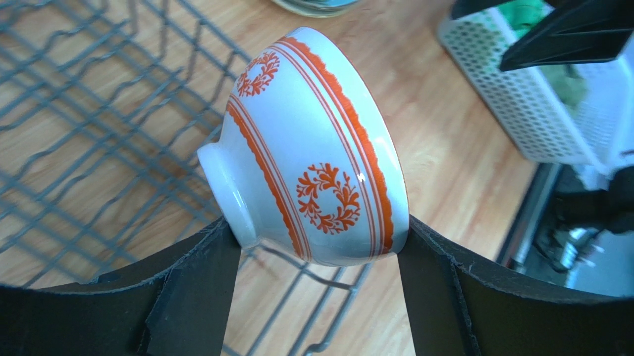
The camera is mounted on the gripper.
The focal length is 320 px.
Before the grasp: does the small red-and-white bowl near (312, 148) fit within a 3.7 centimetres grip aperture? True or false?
False
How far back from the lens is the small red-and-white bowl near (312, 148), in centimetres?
10.4
